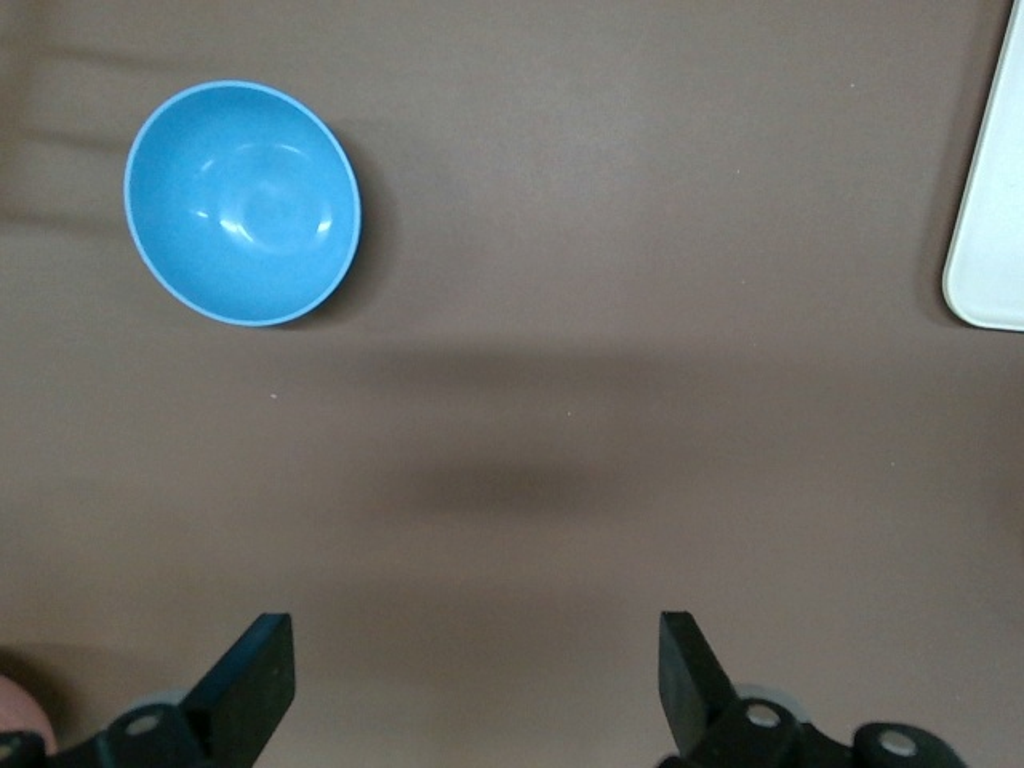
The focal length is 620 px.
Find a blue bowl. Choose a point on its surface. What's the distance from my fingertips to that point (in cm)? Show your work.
Where the fingertips would meet: at (478, 625), depth ≈ 16.4 cm
Blue bowl: at (245, 204), depth ≈ 38.6 cm
Forward = object depth - fingertip depth = 38.6 - 16.4 = 22.2 cm
Right of the fingertips ≈ -16.0 cm
Down from the fingertips ≈ -17.9 cm
Distance = √(forward² + right² + down²) = √(22.2² + (-16.0)² + (-17.9)²) = 32.7 cm
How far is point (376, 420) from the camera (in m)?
0.431
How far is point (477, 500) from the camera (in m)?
0.445
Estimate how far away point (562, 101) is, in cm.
38.2
